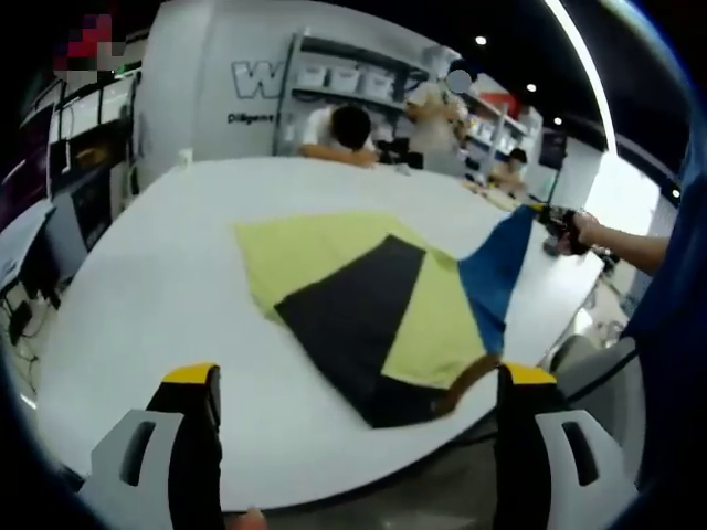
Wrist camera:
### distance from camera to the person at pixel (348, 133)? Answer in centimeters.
~115.2 centimeters

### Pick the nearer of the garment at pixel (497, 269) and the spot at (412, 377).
the spot at (412, 377)

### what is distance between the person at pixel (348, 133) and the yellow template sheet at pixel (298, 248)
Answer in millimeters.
~1033 millimeters

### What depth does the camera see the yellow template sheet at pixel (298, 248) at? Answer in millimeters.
~401 millimeters

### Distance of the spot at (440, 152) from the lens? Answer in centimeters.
~147.2 centimeters

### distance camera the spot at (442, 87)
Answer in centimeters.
~128.7 centimeters

